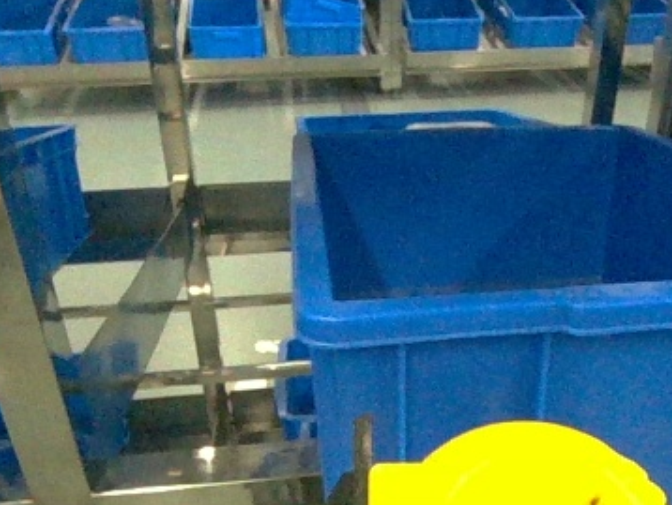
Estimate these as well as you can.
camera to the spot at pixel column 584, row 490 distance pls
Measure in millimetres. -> Approximately 65 millimetres
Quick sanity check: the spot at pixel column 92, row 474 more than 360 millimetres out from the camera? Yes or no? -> Yes
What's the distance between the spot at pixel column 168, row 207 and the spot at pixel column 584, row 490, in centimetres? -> Approximately 116.3 centimetres
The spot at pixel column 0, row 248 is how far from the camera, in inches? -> Approximately 16.5 inches
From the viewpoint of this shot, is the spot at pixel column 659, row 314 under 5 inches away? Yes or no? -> No
